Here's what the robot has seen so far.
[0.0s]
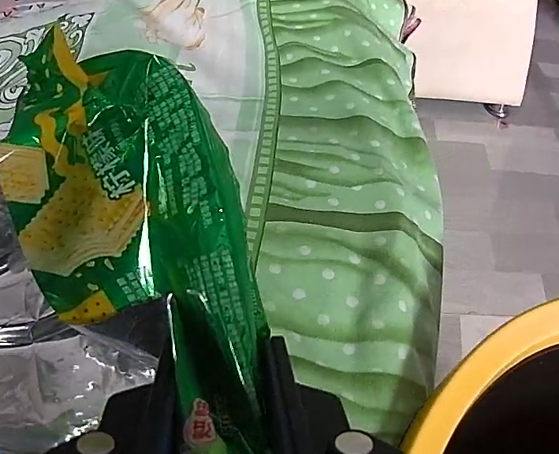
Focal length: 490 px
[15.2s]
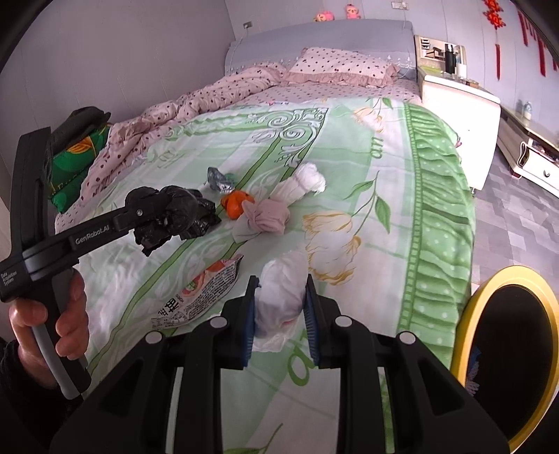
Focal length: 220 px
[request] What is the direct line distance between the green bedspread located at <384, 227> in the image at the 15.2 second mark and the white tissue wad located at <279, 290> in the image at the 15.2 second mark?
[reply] approx. 19.1 cm
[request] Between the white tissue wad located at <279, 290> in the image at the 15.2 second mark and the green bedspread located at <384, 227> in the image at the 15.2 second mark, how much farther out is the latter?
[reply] approx. 14.0 cm
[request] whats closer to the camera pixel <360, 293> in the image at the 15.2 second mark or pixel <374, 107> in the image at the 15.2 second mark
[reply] pixel <360, 293> in the image at the 15.2 second mark
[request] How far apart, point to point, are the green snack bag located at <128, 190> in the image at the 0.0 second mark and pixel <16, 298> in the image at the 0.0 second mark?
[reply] approx. 4.9 cm
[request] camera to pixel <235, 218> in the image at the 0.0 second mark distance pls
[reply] approx. 11.6 cm
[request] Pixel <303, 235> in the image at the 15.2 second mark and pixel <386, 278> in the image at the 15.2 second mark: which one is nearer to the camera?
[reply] pixel <386, 278> in the image at the 15.2 second mark
